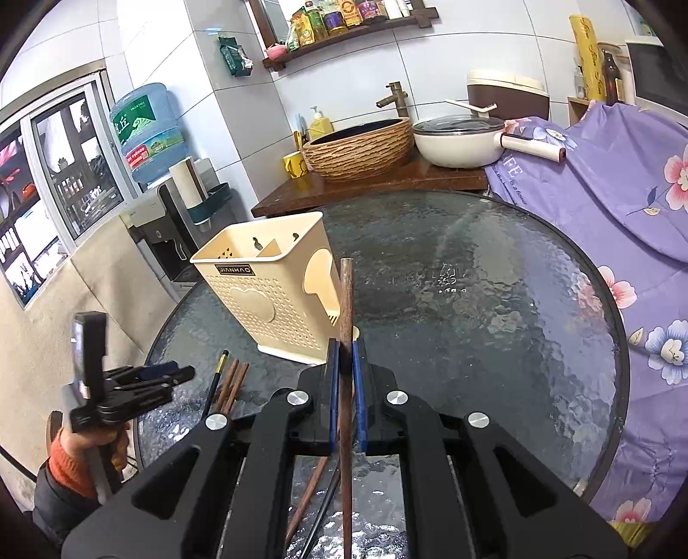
Seen from the camera, point <415, 255> lies at a depth of 407 mm.
Seen from the camera, point <402, 164> lies at a depth of 793 mm.
Seen from the camera, point <363, 152> lies at a depth of 700 mm.
Seen from the camera, point <328, 451> lies at a depth of 64 mm.
Seen from the camera, point <149, 276> lies at a depth of 961 mm.
Seen from the camera, point <535, 159> lies at a depth of 482 mm.
distance from point <328, 451> to point <415, 255> is roughly 373 mm
